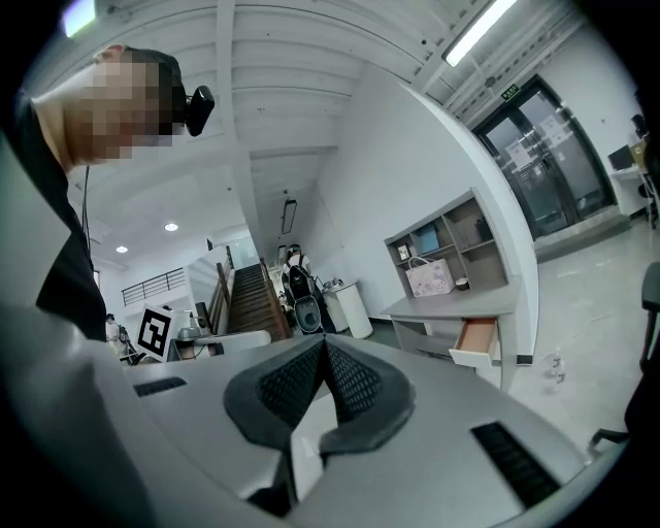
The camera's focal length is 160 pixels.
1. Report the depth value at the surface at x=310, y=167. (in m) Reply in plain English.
It's 2.24 meters away.
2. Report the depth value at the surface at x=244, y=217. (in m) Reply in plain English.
It's 2.43 meters away.
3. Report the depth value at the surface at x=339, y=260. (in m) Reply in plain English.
It's 2.71 meters away.
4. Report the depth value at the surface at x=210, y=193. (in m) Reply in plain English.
It's 2.55 meters away.
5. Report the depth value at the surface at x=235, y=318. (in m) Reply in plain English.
It's 3.55 meters away.
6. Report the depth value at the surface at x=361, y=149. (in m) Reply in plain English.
It's 1.48 meters away.
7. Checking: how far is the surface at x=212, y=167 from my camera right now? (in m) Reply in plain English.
Around 1.30 meters.
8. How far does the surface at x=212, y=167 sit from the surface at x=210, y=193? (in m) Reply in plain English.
1.70 meters
